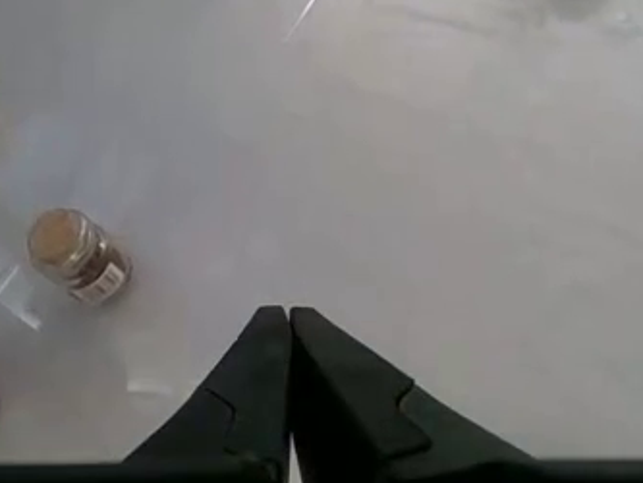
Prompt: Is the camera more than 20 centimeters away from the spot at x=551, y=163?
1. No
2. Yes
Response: 2. Yes

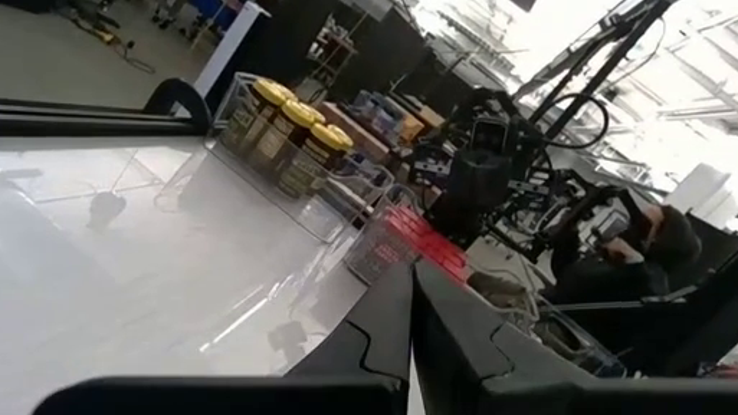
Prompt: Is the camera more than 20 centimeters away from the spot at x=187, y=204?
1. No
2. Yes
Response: 2. Yes

